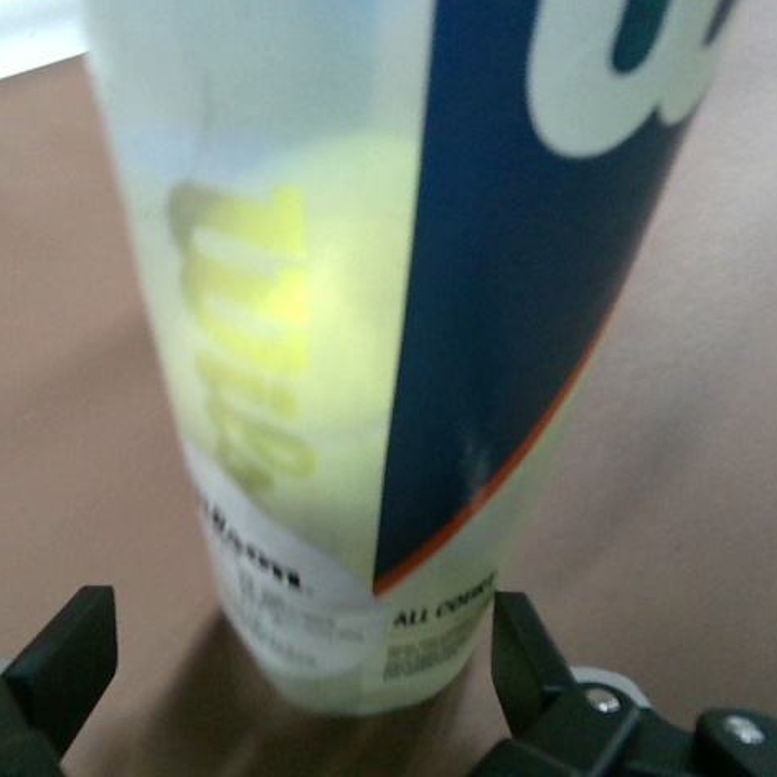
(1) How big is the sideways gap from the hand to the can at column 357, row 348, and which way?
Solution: Around 1.2 centimetres to the right.
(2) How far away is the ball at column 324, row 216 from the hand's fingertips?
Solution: It measures 12.2 centimetres.
